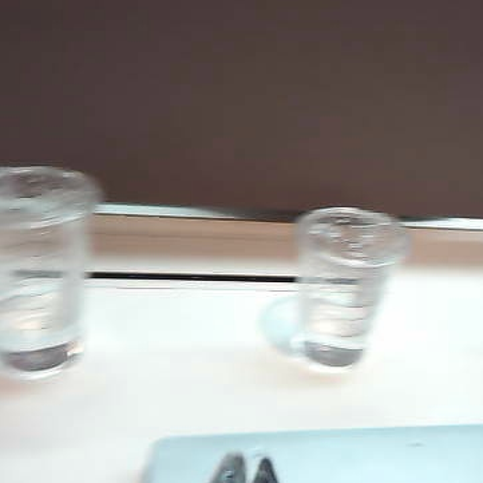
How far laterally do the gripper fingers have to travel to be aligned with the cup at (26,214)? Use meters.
Looks like 0.189 m to the left.
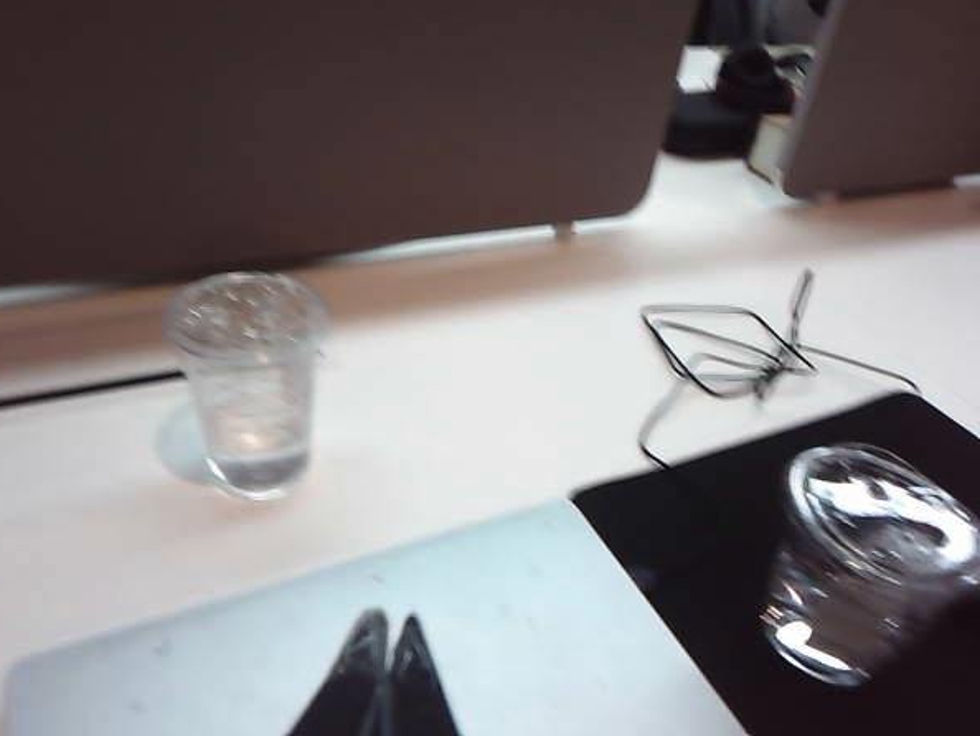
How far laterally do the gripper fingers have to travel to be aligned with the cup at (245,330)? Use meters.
Looks like 0.123 m to the left.
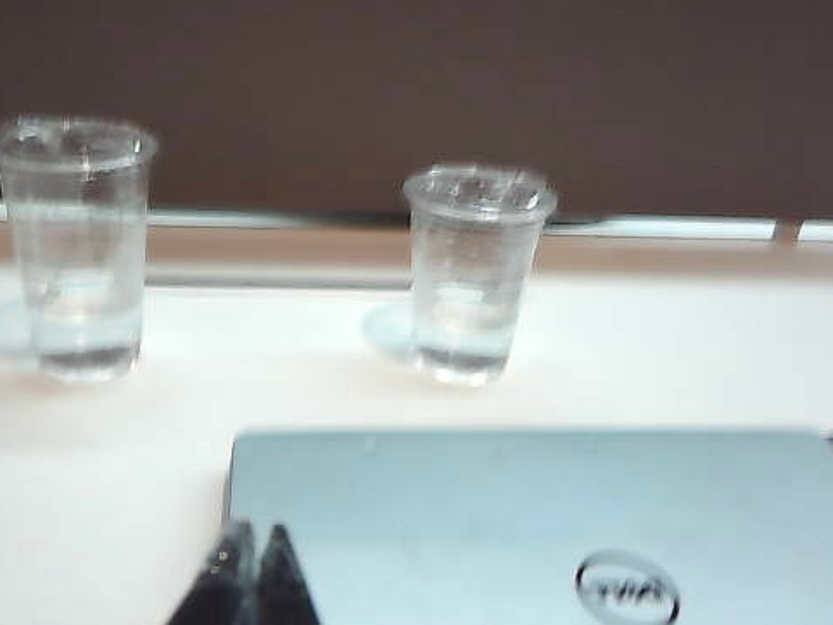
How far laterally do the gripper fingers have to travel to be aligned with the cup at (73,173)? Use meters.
Looks like 0.137 m to the left.
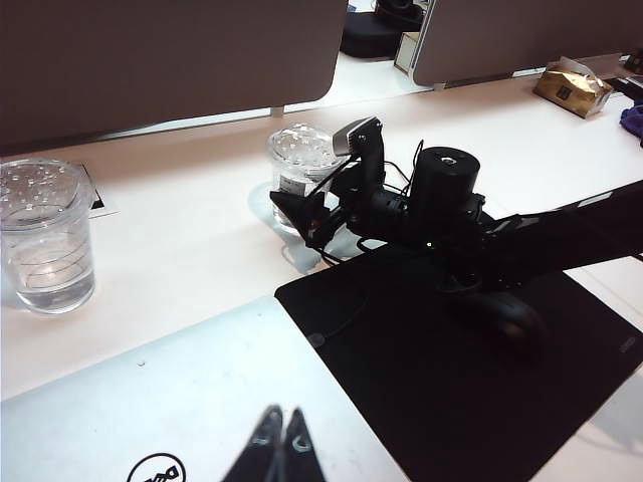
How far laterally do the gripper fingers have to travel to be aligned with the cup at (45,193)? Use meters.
Looks like 0.228 m to the left.
